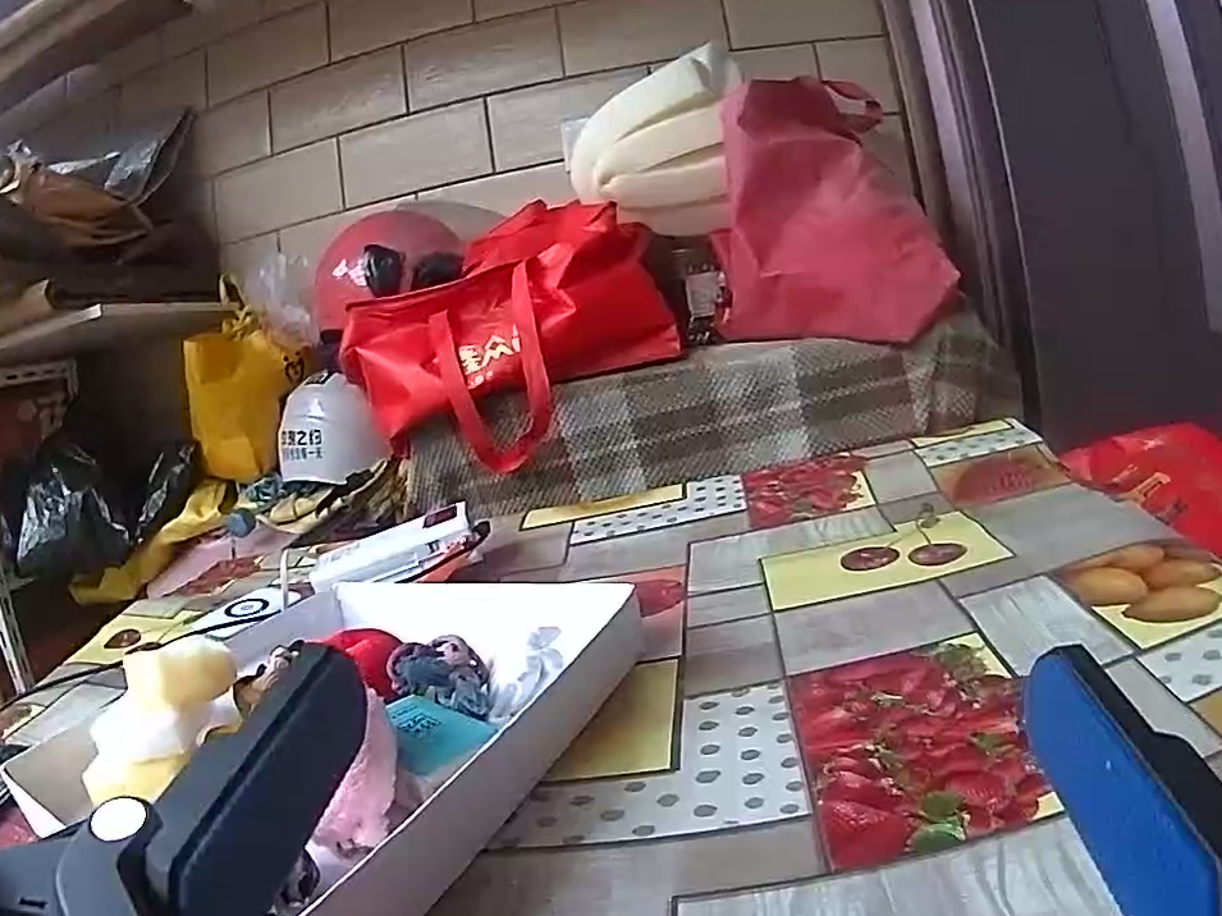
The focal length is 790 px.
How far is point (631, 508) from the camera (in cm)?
73.4
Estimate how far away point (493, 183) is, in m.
1.224
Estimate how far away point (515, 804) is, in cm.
30.1
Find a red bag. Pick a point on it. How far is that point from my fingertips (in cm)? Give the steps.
Where the fingertips would meet: at (701, 636), depth ≈ 12.9 cm
Red bag: at (558, 296), depth ≈ 88.8 cm
Ahead = object depth - fingertip depth = 88.8 - 12.9 = 75.9 cm
Right of the fingertips ≈ -15.8 cm
Down from the fingertips ≈ -17.7 cm
Total distance = √(ahead² + right² + down²) = √(75.9² + (-15.8)² + (-17.7)²) = 79.5 cm
